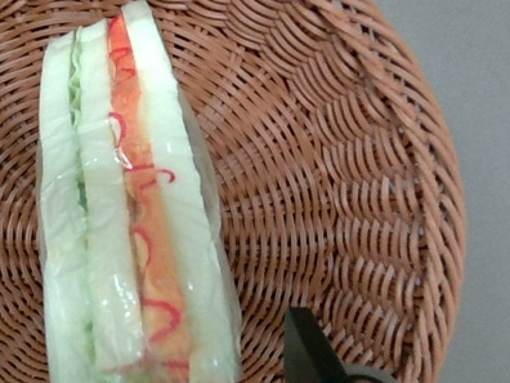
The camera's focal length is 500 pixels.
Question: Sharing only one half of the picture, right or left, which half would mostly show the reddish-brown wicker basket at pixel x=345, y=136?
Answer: right

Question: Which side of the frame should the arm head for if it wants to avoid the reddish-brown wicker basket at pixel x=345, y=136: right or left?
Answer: left

